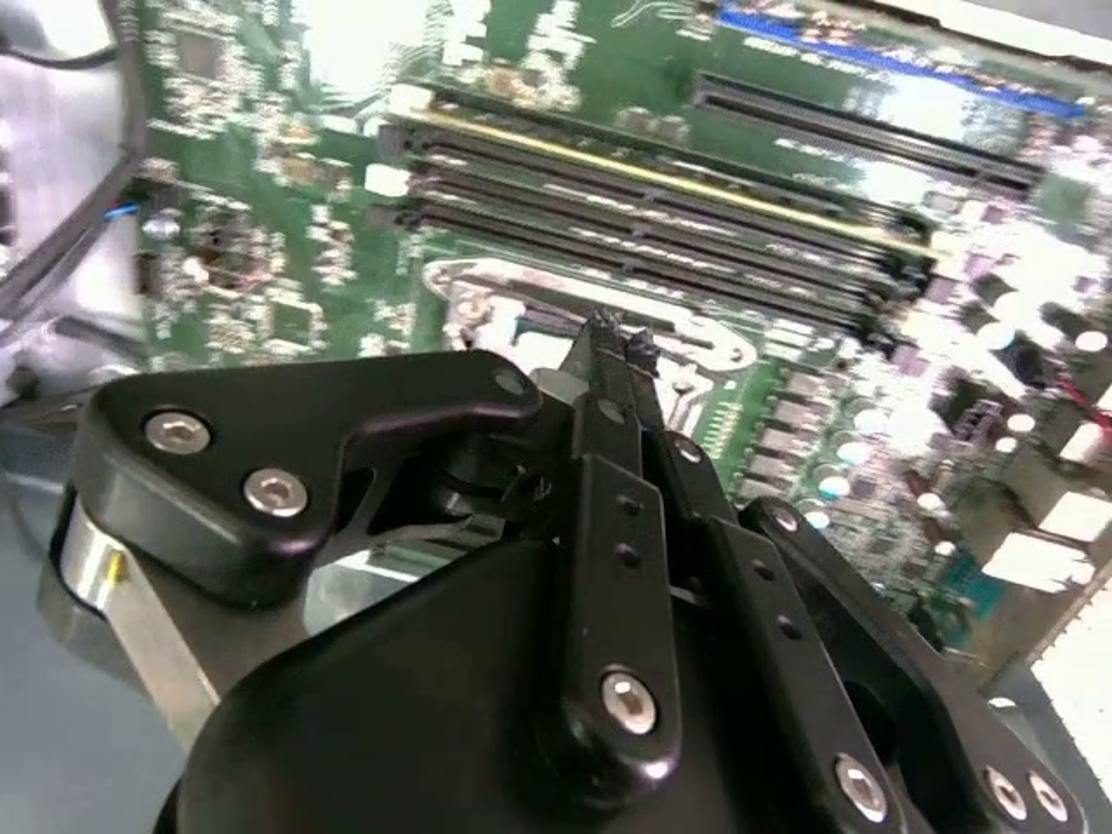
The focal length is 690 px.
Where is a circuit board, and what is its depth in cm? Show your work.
Position in the image: (817, 195)
Opposite edges: (144, 55), (1029, 362)
Size in the image = sqrt((1029 - 144)**2 + (362 - 55)**2) = 937 px
Actual size ~ 26.3 cm
Depth = focal length * actual size / size in the image = 690 * 26.3 / 937 = 19.4 cm
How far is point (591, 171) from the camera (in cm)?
18.7
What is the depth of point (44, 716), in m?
0.19
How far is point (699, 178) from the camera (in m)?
0.19
